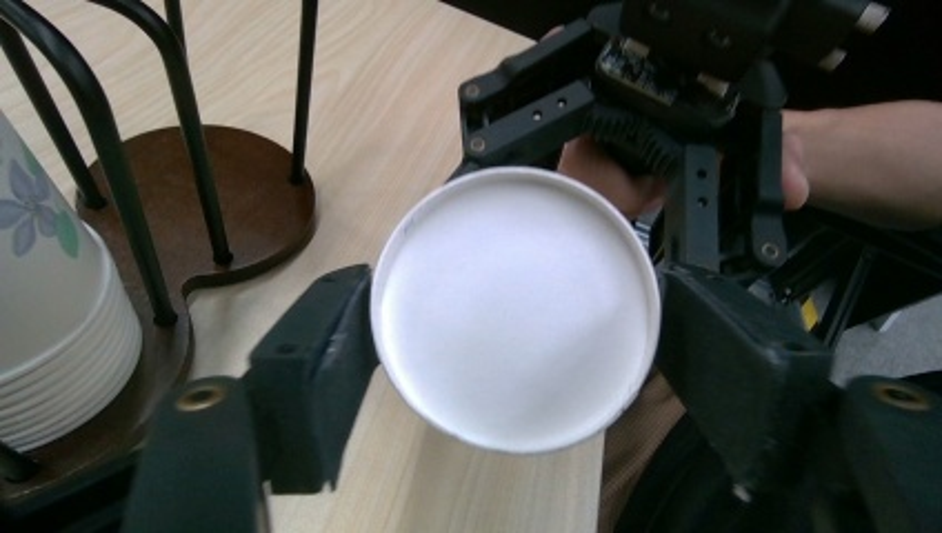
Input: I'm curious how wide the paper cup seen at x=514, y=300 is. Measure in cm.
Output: Looks like 5.5 cm.
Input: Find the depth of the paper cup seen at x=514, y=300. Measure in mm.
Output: 96 mm or so.
